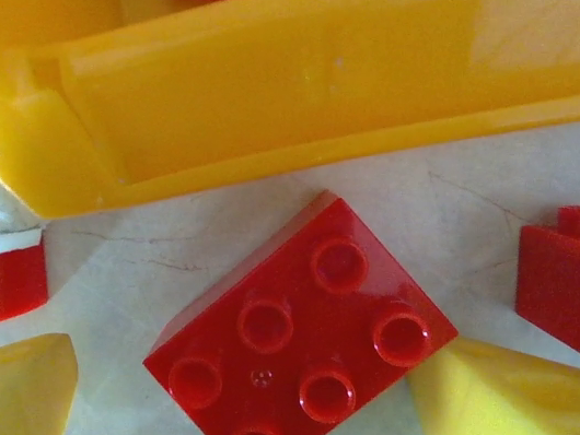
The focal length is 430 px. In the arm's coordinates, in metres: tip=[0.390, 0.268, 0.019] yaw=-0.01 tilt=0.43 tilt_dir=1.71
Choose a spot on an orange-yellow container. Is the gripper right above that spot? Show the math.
Orange-yellow container: pixel (103, 95)
Spot straight below the gripper: (240, 354)
Gap right in the picture ≈ -0.012 m
Gap up in the picture ≈ 0.048 m
Picture right, in the arm's axes = (cos(yaw), sin(yaw)) = (cos(-0.01), sin(-0.01)) = (1.000, -0.010)
Picture up, in the arm's axes = (-sin(yaw), cos(yaw)) = (0.010, 1.000)
Move = gap right × picture right + gap up × picture up = -0.012 × (1.000, -0.010) + 0.048 × (0.010, 1.000) = (-0.012, 0.048) m
Target = tip + move = (0.390, 0.268) + (-0.012, 0.048) = (0.378, 0.316) m
Distance to move = √((-0.012)² + 0.048²) = 0.049 m
Lined up (within 0.02 m)? 0.049 ≥ 0.02, so no
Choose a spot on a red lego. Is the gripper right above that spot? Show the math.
Red lego: pixel (320, 321)
Spot straight below the gripper: (240, 354)
Gap right in the picture ≈ 0.015 m
Gap up in the picture ≈ 0.013 m
Picture right, in the arm's axes = (cos(yaw), sin(yaw)) = (cos(-0.01), sin(-0.01)) = (1.000, -0.010)
Picture up, in the arm's axes = (-sin(yaw), cos(yaw)) = (0.010, 1.000)
Move = gap right × picture right + gap up × picture up = 0.015 × (1.000, -0.010) + 0.013 × (0.010, 1.000) = (0.015, 0.013) m
Target = tip + move = (0.390, 0.268) + (0.015, 0.013) = (0.405, 0.281) m
Distance to move = √(0.015² + 0.013²) = 0.01985 m
Lined up (within 0.02 m)? 0.01985 < 0.02, so yes
